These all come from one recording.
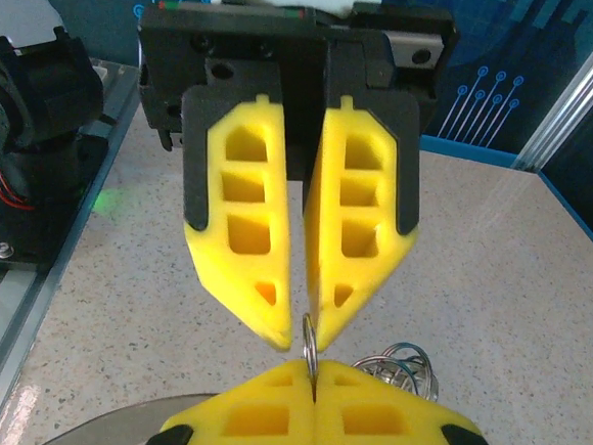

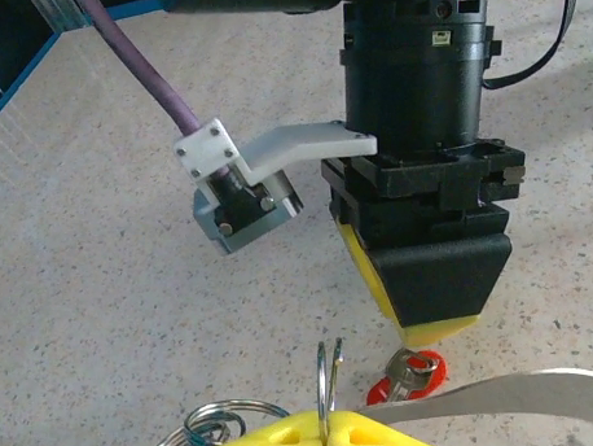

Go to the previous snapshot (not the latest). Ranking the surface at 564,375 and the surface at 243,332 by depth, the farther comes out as the surface at 564,375.
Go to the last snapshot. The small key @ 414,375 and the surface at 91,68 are 573 millimetres apart.
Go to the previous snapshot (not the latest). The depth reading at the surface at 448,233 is 529 millimetres.
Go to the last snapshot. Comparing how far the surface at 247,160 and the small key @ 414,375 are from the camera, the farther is the small key @ 414,375.
